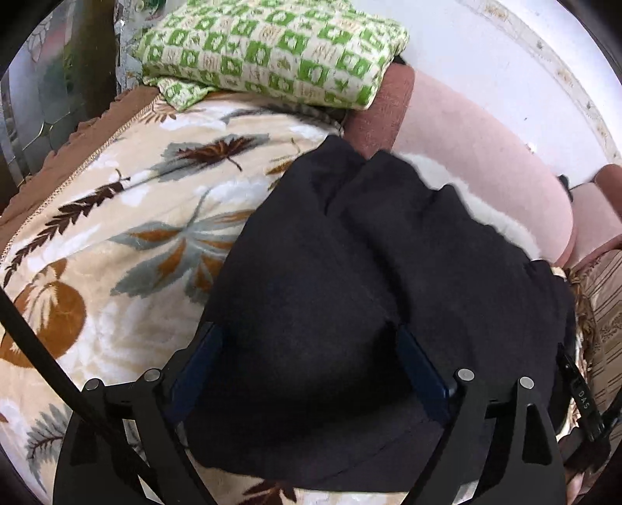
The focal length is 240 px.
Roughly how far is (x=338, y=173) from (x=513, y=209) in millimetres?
498

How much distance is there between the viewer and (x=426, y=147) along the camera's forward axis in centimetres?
37.5

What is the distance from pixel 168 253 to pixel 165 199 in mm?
81

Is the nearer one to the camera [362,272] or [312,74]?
[362,272]

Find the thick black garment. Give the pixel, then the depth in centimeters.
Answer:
(389, 241), 13.0 centimeters

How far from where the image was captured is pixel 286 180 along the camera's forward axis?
15.8 cm

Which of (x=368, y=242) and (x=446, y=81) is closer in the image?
(x=368, y=242)

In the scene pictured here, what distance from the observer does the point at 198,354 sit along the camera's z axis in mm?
83

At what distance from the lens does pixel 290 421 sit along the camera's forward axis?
0.304 feet

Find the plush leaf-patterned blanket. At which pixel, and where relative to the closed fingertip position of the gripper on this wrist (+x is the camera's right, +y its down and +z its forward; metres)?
[116,216], offset (-0.216, -0.083, 0.071)

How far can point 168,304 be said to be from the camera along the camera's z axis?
168mm

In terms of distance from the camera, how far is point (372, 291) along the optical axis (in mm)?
121

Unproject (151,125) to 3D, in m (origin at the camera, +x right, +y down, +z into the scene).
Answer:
(-0.274, -0.233, 0.299)

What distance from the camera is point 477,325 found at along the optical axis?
4.36 inches

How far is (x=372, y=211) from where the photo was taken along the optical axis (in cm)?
14.0

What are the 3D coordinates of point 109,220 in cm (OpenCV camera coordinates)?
(-22.5, -4.4, 19.6)

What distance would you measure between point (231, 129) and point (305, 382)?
357 mm

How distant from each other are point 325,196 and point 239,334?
9.8 cm
